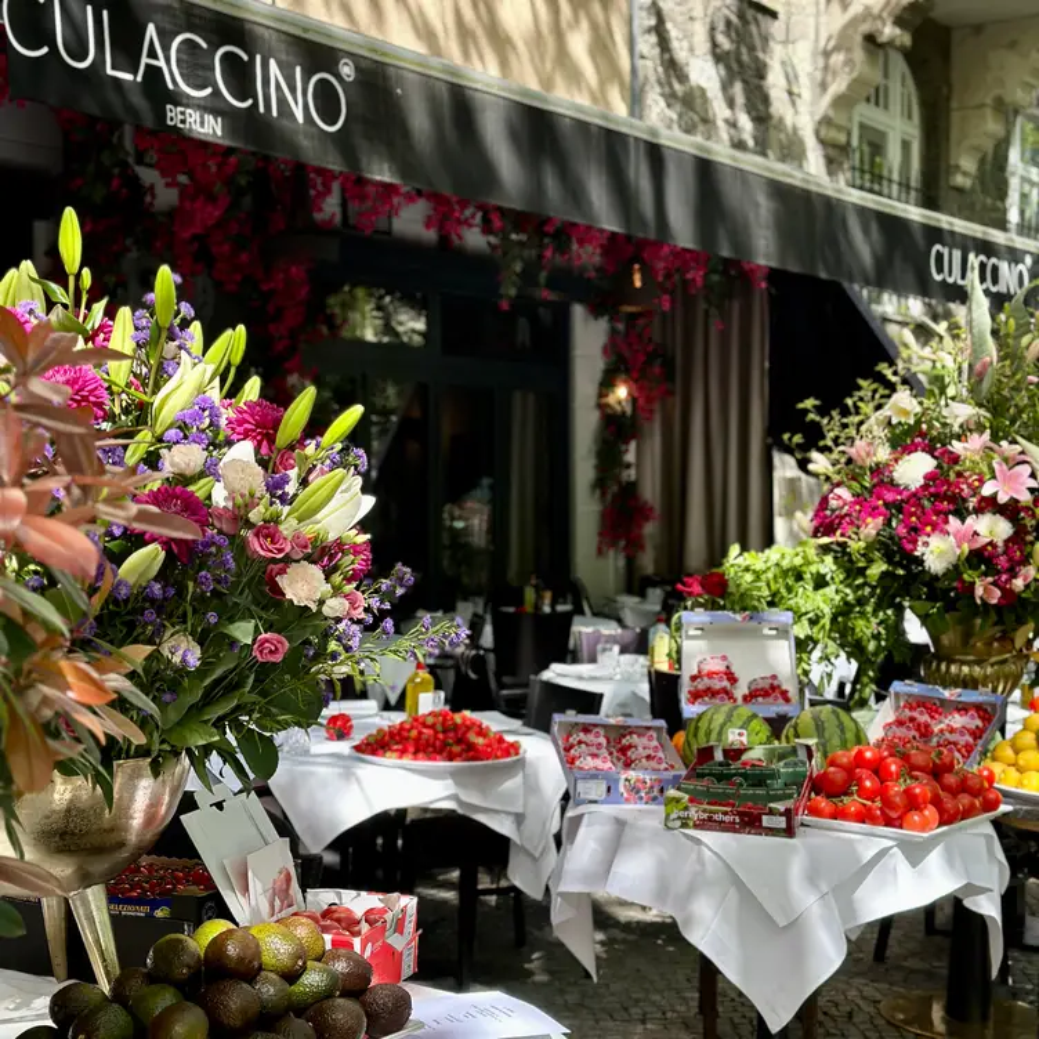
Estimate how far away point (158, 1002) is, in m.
1.56
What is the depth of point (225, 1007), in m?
1.56
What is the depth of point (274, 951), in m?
1.68
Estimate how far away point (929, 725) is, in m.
3.82
